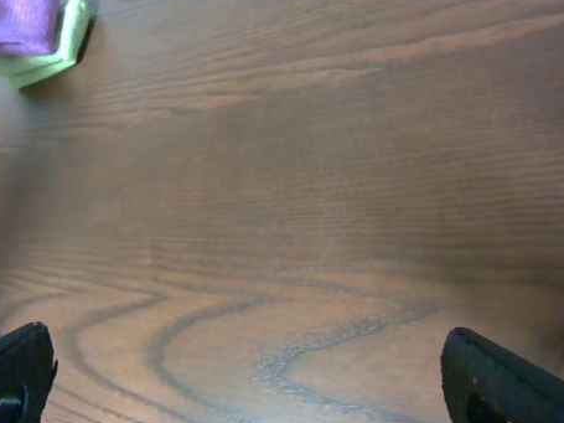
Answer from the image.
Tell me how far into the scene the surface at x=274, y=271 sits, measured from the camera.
27.9 centimetres
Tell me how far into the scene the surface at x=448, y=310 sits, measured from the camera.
22.9 centimetres
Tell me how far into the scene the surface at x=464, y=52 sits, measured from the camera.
29.3 centimetres
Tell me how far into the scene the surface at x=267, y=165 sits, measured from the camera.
31.9 centimetres
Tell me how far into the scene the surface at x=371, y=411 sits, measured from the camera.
22.3 centimetres
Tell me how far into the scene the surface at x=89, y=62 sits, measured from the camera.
50.8 centimetres
